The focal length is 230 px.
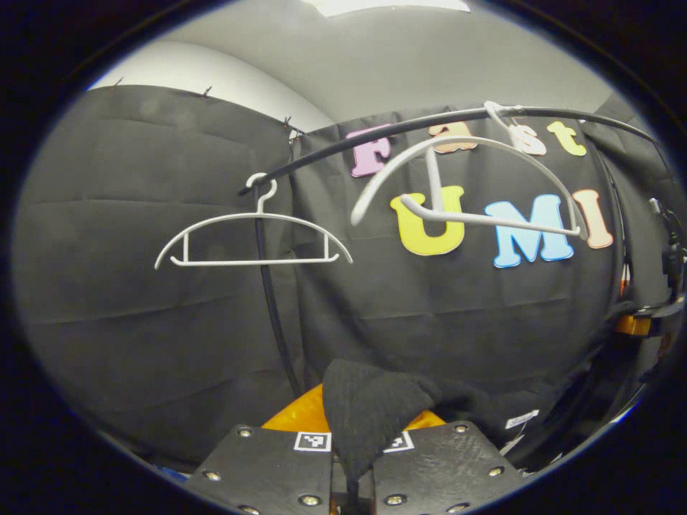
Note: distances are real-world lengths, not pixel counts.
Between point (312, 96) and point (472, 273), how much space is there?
2.79 meters

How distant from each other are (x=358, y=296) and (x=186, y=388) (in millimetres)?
836

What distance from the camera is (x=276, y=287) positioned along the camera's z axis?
0.98 m

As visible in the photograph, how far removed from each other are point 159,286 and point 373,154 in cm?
116.1

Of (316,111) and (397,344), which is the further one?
(316,111)

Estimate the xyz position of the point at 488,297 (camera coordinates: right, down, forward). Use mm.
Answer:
(547, 171, 725)

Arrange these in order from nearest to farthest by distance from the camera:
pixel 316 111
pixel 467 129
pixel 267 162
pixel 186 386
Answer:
1. pixel 186 386
2. pixel 467 129
3. pixel 267 162
4. pixel 316 111

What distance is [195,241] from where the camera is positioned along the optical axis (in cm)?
70.9

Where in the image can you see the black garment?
(368, 411)

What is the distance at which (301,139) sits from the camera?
1272mm

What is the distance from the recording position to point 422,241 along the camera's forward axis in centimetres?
90.1

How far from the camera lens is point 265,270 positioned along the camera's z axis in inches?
16.41

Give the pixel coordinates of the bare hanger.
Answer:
[464,187]

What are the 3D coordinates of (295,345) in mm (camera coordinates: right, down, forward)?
(-224, 463, 978)

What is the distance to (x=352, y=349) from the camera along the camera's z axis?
93.8cm

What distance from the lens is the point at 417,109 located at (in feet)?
3.26

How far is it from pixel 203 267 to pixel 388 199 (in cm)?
84.4

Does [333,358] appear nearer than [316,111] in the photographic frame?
Yes

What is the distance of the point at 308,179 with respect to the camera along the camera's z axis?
117.1 centimetres
